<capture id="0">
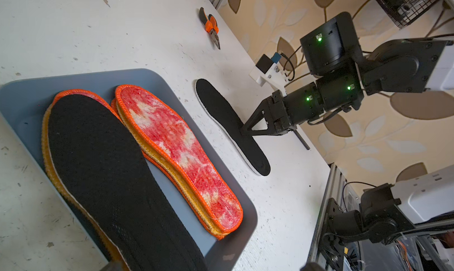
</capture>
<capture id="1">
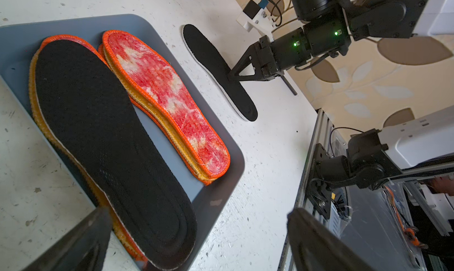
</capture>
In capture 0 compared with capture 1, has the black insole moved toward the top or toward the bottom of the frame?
Toward the bottom.
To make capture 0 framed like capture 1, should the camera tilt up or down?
Down.
